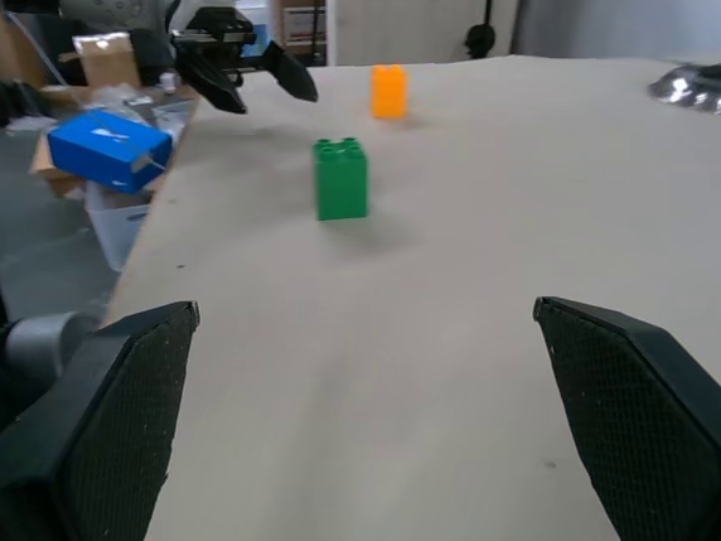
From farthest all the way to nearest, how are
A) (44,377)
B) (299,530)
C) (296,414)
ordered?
(44,377)
(296,414)
(299,530)

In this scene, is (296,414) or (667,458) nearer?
(667,458)

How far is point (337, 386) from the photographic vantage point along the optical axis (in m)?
0.20

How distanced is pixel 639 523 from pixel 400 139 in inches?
16.41

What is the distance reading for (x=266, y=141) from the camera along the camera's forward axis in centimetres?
45.5

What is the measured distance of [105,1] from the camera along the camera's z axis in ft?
1.35

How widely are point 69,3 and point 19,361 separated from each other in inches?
11.65

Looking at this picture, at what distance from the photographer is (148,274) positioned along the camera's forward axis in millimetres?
280

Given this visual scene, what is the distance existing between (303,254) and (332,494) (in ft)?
0.52

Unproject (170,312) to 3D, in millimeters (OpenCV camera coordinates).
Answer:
(-35, 8, 90)

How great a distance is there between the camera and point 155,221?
0.34 meters

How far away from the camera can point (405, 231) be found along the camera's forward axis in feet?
1.04

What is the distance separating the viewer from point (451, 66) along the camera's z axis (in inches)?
27.35

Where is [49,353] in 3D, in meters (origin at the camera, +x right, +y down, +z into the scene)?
(-0.242, 0.065, 0.378)

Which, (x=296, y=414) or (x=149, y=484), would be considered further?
(x=296, y=414)

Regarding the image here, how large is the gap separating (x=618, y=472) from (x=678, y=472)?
0.52 inches

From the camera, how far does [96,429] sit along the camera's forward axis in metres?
0.06

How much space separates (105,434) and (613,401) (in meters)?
0.07

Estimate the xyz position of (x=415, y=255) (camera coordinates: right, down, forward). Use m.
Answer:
(0.032, -0.009, 0.292)

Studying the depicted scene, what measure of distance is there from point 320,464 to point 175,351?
103 millimetres

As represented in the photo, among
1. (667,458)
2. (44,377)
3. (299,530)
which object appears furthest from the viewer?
(44,377)

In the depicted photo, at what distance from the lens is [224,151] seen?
43.8 cm

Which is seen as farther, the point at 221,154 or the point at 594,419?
the point at 221,154
